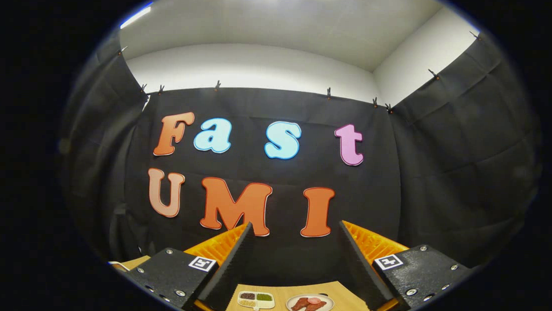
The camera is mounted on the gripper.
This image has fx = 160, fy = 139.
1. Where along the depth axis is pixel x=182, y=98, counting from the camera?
approximately 103.7 centimeters
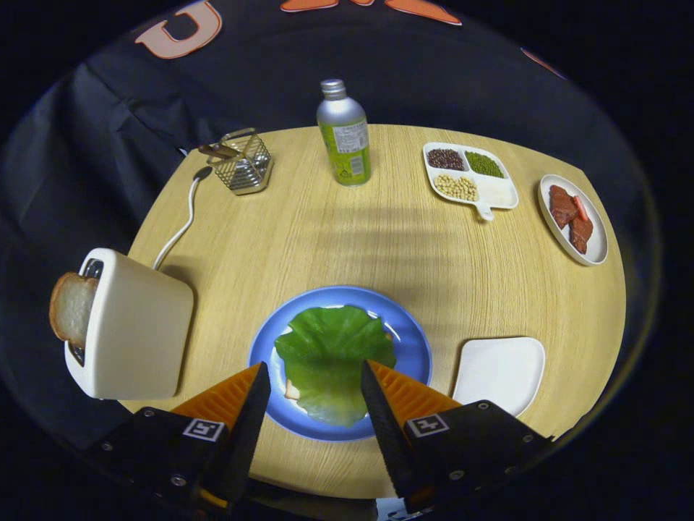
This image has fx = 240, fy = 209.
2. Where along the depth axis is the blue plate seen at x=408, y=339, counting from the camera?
approximately 23.8 centimeters
